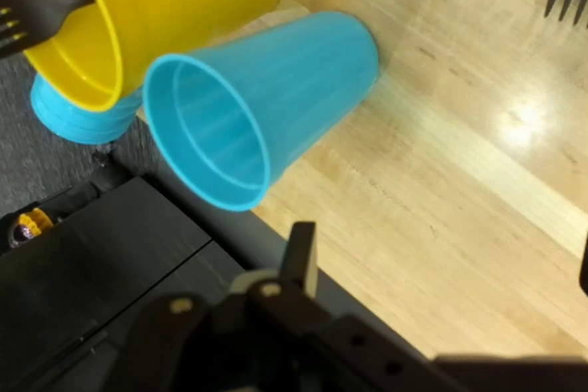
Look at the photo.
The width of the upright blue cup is 2.5 inches.
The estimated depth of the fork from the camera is 9.3 inches.
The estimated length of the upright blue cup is 4.7 inches.
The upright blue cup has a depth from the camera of 8.7 inches.
